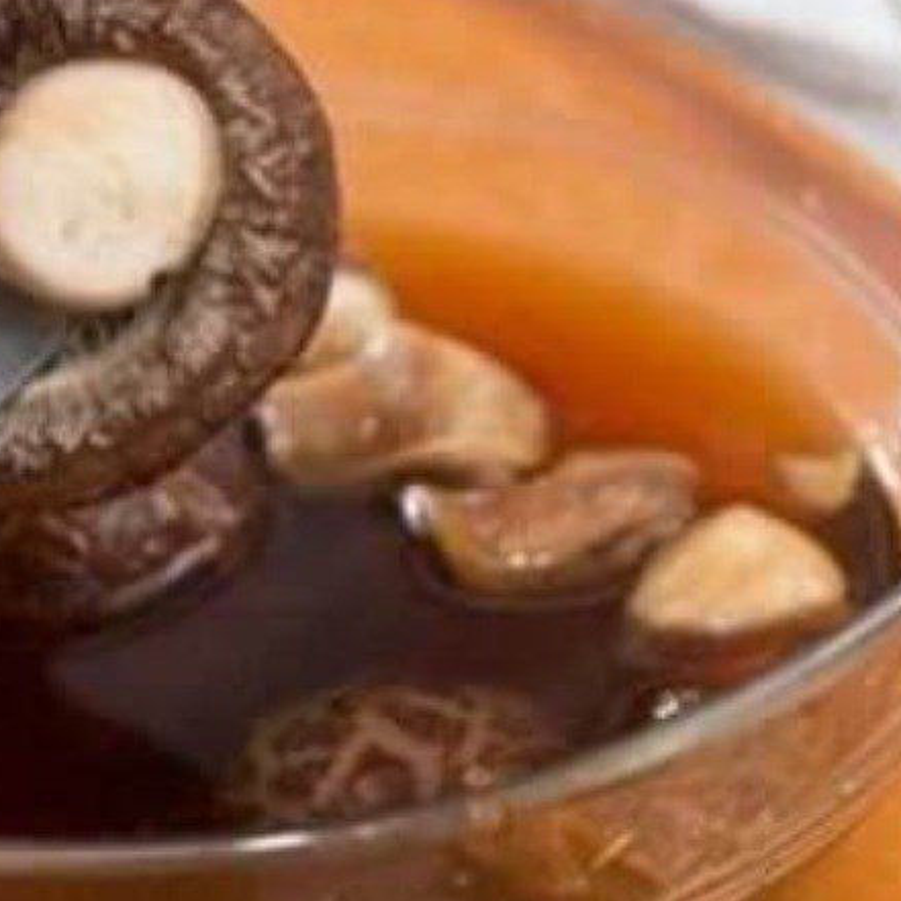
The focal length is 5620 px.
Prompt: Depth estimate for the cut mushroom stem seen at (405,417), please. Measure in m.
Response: 0.677 meters

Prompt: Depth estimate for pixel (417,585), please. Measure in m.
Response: 0.647 meters

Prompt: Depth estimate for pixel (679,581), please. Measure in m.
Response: 0.638 meters

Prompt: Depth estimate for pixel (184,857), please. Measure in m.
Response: 0.536 meters

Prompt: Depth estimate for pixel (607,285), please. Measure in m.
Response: 0.714 meters

